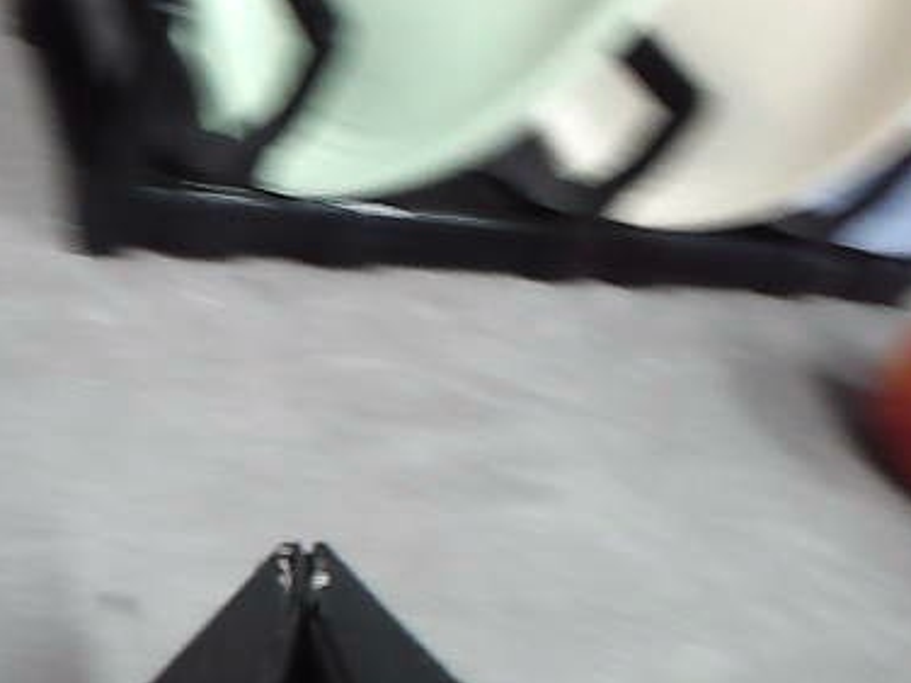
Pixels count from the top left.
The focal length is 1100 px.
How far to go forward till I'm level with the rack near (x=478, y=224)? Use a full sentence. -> The forward distance from the fingertips along the gripper's pointing direction to the rack near (x=478, y=224) is 25.5 centimetres.
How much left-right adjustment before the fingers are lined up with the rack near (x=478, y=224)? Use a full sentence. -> Relative to the jaws, the side-to-side position of the rack near (x=478, y=224) is 5.8 centimetres right.
